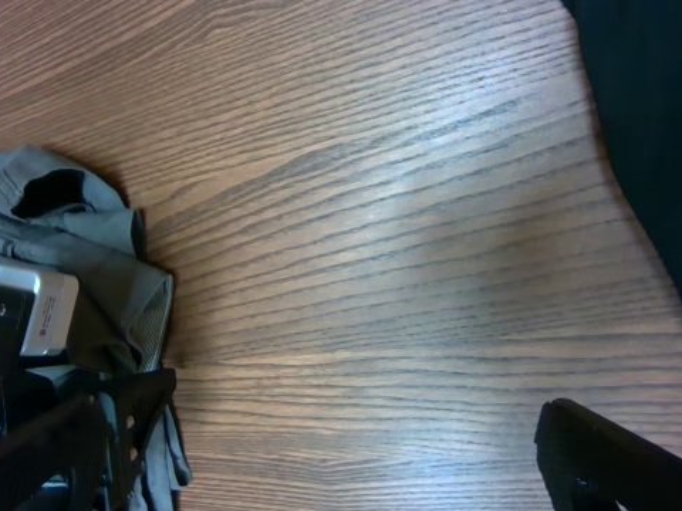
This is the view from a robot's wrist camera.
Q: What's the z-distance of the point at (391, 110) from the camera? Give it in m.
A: About 0.244 m
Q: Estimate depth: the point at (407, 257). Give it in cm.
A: About 25.7 cm
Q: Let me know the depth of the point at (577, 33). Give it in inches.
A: About 8.3 in
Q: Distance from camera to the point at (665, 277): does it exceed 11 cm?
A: Yes
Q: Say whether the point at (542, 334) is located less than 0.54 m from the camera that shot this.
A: Yes
